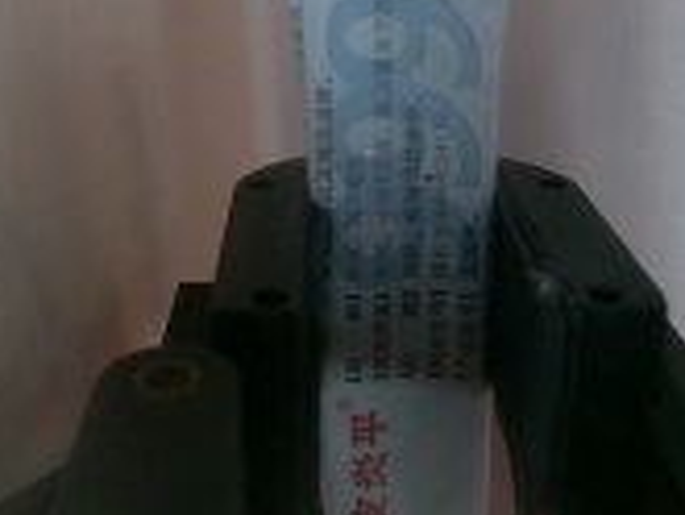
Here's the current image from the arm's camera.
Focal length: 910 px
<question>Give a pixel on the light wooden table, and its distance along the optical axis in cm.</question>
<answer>No light wooden table in view, so I can't say.</answer>
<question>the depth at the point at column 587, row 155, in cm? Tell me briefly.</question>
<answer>12.9 cm.</answer>
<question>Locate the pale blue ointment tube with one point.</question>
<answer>column 404, row 101</answer>
